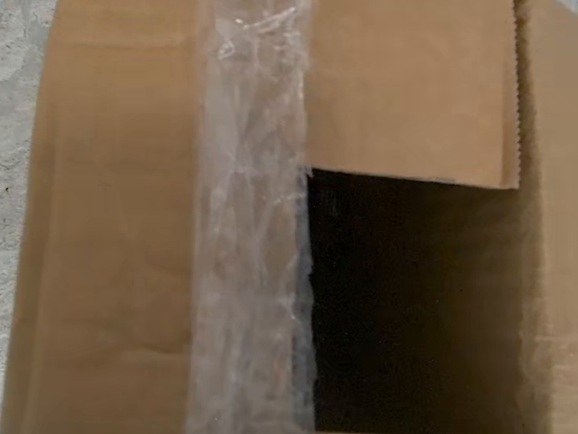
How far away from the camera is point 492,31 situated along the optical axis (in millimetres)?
144

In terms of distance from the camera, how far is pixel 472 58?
5.56 inches

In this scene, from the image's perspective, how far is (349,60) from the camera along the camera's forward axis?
0.132m

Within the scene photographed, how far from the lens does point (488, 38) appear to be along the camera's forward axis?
0.143m

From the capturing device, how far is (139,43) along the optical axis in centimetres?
11.2

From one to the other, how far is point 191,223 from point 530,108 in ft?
0.300

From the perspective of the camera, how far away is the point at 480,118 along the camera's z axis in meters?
0.140

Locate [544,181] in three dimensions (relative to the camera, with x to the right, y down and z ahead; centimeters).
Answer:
(6.3, -0.9, 14.3)

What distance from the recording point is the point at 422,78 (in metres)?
0.137

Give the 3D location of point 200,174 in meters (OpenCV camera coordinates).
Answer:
(-0.020, -0.009, 0.112)

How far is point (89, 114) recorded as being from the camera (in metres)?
0.108

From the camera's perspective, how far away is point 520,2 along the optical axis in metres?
0.147

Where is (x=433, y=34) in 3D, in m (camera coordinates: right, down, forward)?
(0.036, -0.044, 0.139)
